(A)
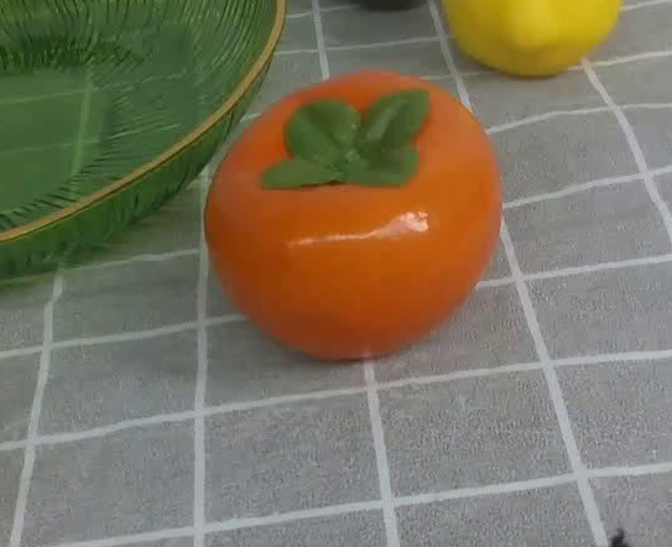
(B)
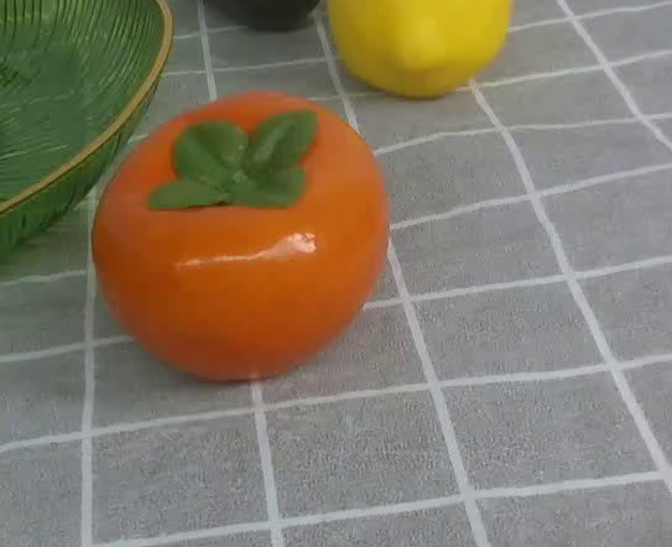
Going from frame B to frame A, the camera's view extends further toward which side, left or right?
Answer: Left.
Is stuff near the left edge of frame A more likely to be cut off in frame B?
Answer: Yes.
